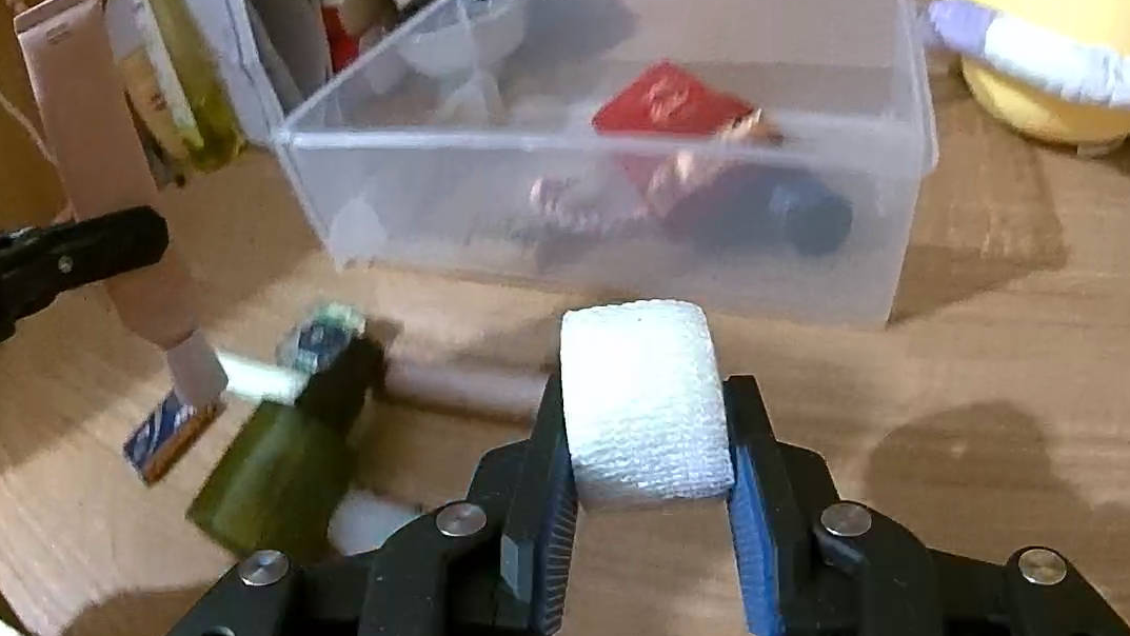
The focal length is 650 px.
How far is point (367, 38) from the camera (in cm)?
40.8
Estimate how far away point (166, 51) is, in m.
0.354
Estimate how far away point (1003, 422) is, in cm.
18.4
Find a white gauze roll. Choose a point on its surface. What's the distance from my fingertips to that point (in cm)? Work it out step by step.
Where the fingertips would meet: pixel (649, 417), depth ≈ 12.9 cm
White gauze roll: pixel (641, 381), depth ≈ 10.0 cm
Forward = object depth − fingertip depth = 10.0 − 12.9 = -2.9 cm
Right of the fingertips ≈ -0.1 cm
Down from the fingertips ≈ -1.4 cm
Straight-line distance = √(forward² + right² + down²) = √((-2.9)² + (-0.1)² + (-1.4)²) = 3.2 cm
